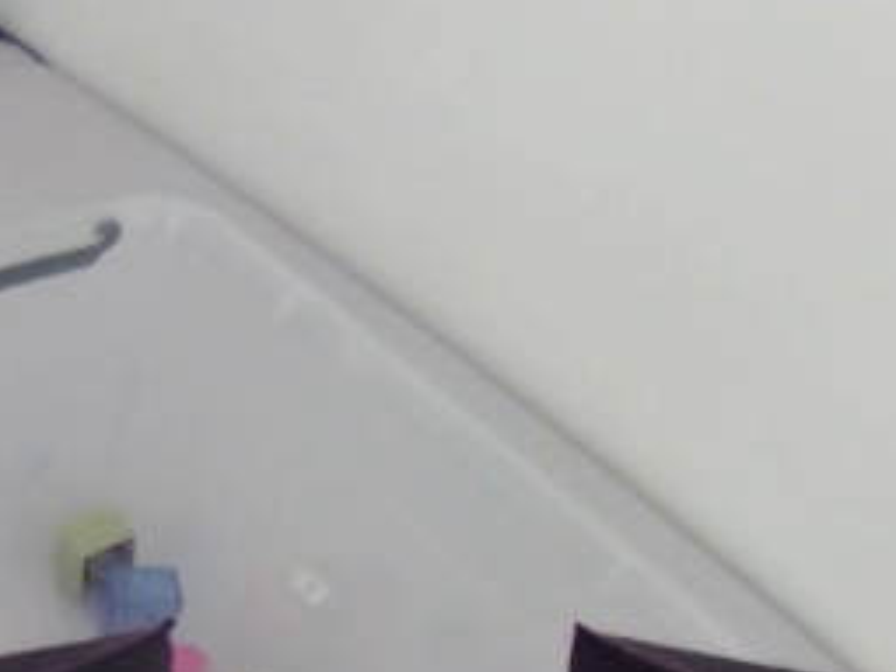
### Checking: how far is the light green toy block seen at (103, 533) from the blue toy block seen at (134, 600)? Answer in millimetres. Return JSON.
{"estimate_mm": 35}

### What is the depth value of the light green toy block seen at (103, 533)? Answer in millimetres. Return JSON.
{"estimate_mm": 337}

